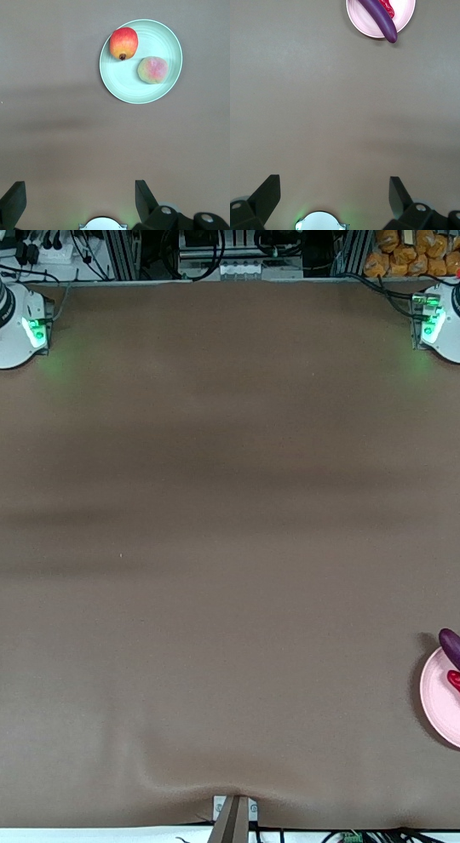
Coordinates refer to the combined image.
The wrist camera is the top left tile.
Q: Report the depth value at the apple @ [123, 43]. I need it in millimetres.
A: Roughly 452 mm
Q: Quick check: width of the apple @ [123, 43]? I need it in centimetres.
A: Roughly 7.0 cm
